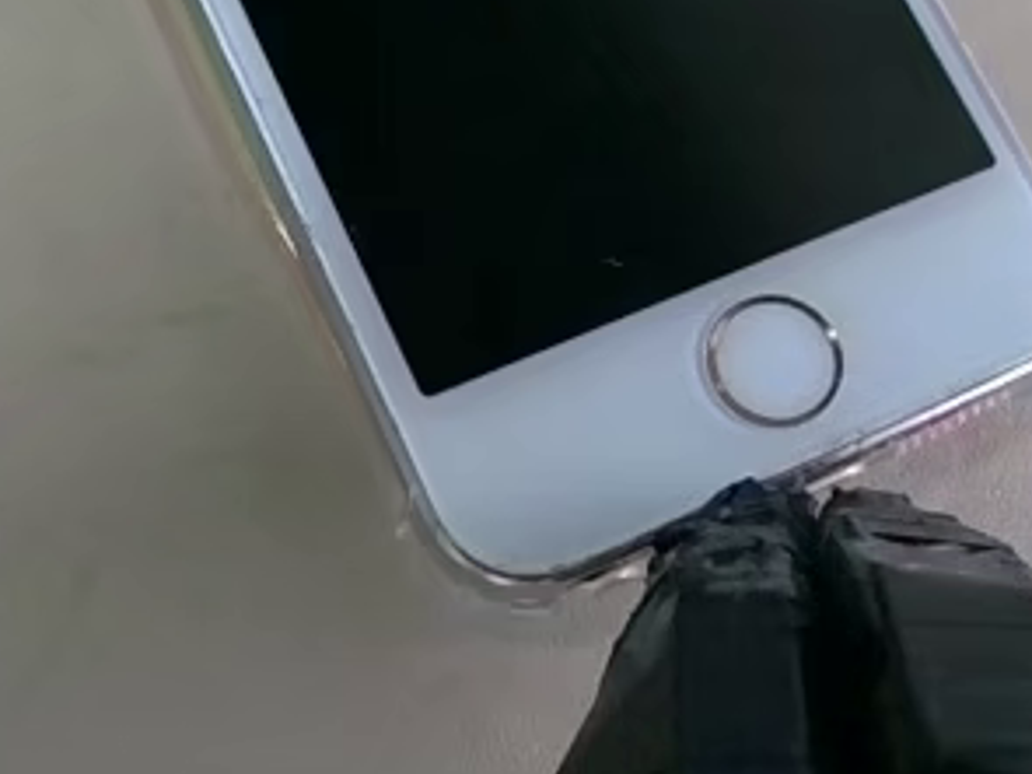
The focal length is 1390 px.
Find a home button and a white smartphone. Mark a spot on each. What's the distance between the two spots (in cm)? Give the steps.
Home button: pixel (774, 348), depth ≈ 10.9 cm
White smartphone: pixel (659, 204), depth ≈ 11.0 cm
Offset across the image ≈ 1.5 cm
Depth offset = 11.0 − 10.9 = 0.1 cm
Total distance = √(offset across the image² + depth offset²) = √(1.5² + 0.1²) = 1.5 cm
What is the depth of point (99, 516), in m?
0.11
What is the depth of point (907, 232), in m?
0.11
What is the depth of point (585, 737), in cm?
7.2
